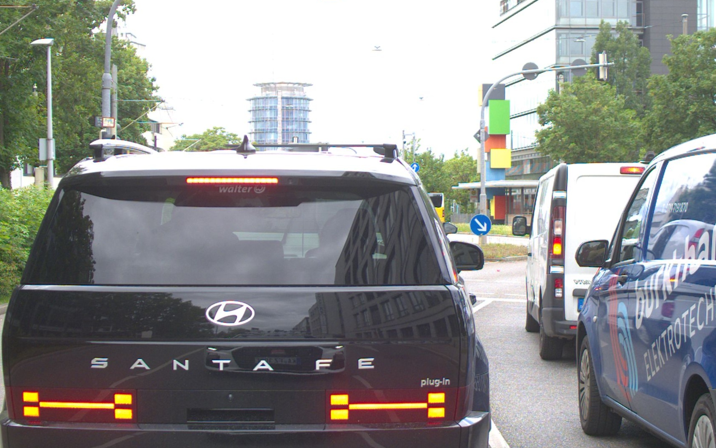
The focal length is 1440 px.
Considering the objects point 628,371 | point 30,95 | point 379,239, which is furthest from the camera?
point 30,95

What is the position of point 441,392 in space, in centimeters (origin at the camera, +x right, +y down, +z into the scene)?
(28, 57, 496)

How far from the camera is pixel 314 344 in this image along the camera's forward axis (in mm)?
4845

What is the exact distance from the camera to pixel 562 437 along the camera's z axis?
9593 mm

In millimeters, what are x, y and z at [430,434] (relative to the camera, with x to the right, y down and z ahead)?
(248, 716, 4941)

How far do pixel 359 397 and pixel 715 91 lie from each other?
63.0 m

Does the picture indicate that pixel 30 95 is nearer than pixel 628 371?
No

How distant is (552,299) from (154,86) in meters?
67.4

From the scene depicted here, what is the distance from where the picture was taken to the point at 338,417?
4897 millimetres

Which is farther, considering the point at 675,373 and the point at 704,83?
the point at 704,83

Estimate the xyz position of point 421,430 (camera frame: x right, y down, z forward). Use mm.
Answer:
(213, 684, 4814)

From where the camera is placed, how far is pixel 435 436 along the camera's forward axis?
4.91m

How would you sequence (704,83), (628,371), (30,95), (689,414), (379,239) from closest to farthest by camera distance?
(379,239)
(689,414)
(628,371)
(30,95)
(704,83)

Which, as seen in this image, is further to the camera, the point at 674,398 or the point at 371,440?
the point at 674,398

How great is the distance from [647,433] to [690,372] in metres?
1.42

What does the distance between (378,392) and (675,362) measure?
110 inches

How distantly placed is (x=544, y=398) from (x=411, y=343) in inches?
268

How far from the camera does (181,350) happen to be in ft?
16.0

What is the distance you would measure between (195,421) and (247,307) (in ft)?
1.40

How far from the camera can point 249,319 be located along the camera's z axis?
4.85m

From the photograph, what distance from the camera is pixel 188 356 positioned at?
16.4ft

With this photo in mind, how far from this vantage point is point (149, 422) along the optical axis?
490 cm

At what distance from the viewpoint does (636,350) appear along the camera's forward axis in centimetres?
808
